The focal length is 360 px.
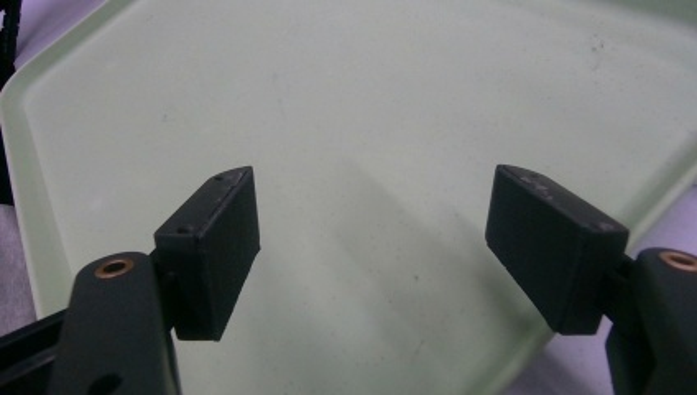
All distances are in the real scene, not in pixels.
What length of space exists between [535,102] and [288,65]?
126mm

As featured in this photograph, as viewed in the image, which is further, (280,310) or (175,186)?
(175,186)

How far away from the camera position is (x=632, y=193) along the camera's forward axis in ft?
0.363

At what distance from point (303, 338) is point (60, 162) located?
0.205 m

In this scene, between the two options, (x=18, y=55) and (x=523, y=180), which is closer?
(x=523, y=180)

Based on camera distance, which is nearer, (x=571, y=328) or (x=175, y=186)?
(x=571, y=328)

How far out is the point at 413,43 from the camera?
0.174 metres

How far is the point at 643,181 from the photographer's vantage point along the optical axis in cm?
11.1

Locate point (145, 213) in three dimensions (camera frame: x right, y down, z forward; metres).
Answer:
(-0.101, 0.008, 0.177)

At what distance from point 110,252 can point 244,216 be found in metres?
0.121

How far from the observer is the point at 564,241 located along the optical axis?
2.79 inches

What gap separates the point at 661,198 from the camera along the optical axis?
10.6 centimetres

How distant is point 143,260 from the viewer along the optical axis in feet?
0.227

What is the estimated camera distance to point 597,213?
72mm

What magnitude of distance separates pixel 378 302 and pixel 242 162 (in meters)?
0.096

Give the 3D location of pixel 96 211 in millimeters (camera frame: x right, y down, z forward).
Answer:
(-134, 8, 189)

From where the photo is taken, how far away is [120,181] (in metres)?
0.194
